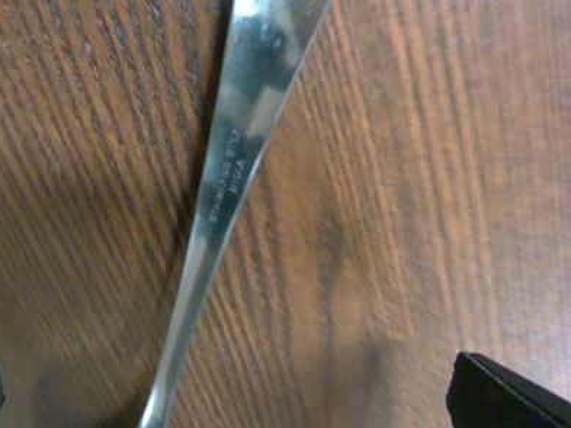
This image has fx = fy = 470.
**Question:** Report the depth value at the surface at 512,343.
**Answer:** Roughly 4.8 inches

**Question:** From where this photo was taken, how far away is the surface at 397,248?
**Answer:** Roughly 4.3 inches

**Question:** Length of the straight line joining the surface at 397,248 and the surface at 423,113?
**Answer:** Roughly 1.2 inches

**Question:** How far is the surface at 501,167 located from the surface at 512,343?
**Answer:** Roughly 1.8 inches

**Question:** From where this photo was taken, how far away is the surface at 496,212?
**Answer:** Roughly 4.2 inches

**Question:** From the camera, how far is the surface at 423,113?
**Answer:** Roughly 3.9 inches

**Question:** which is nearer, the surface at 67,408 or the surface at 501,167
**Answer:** The surface at 501,167

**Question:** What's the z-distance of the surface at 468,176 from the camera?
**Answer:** Roughly 4.1 inches

